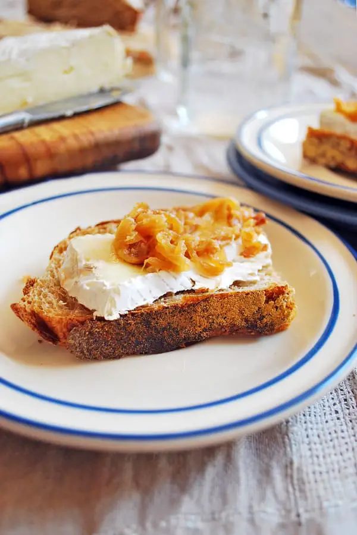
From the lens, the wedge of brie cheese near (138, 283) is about 364mm away.
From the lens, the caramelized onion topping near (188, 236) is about 387mm away.
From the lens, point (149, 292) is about 367mm away.
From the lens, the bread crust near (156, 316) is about 370mm away.
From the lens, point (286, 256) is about 434mm away.
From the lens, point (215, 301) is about 376mm away.
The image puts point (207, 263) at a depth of 380mm.
